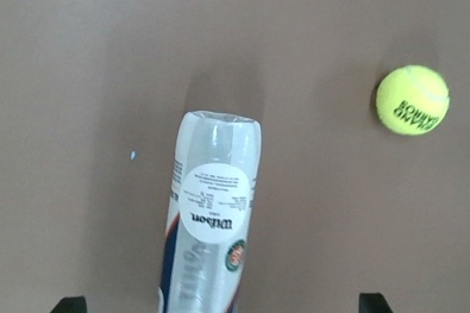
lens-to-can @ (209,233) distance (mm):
388
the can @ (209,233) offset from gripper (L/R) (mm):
24 to the left
